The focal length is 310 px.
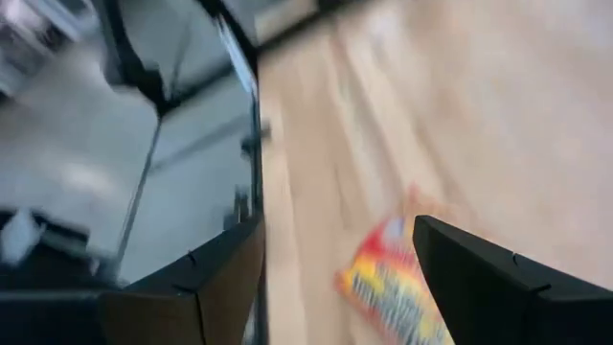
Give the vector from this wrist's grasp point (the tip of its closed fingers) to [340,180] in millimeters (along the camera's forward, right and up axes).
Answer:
(339, 37, 9)

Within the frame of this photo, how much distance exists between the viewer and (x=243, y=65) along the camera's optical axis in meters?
0.639

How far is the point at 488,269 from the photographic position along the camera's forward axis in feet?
0.222

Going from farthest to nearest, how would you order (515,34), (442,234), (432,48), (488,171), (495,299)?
1. (432,48)
2. (515,34)
3. (488,171)
4. (442,234)
5. (495,299)

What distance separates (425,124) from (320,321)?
0.294 meters

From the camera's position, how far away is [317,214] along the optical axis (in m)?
0.431

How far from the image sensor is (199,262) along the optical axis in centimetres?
6.9

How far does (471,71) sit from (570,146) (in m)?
0.184

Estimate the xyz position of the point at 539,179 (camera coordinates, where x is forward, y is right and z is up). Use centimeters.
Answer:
(31.5, 23.9, -0.6)

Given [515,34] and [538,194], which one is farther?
[515,34]

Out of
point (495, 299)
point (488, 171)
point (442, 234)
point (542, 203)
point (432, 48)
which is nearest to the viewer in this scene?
point (495, 299)

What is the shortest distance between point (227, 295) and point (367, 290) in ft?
0.886

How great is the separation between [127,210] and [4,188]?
267.0cm

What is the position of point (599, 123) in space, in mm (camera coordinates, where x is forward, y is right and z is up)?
(321, 306, 54)

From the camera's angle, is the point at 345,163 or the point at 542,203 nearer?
the point at 542,203

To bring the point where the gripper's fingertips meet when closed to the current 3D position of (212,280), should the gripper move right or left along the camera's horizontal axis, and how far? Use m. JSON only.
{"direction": "left", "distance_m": 0.030}

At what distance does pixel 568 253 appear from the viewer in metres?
0.267

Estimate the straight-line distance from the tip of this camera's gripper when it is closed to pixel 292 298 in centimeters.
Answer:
29.4

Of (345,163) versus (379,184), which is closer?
(379,184)

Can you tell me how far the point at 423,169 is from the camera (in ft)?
1.284

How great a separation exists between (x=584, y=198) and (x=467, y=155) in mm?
117

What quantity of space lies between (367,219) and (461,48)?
33.2cm

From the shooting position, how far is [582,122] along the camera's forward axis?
0.330m

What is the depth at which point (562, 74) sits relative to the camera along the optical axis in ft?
1.239

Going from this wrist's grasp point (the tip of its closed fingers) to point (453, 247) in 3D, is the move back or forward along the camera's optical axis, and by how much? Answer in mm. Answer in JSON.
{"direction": "back", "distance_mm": 28}

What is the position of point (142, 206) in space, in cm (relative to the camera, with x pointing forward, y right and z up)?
(208.4, -112.2, -21.9)

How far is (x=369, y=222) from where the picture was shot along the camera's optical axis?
1.255ft
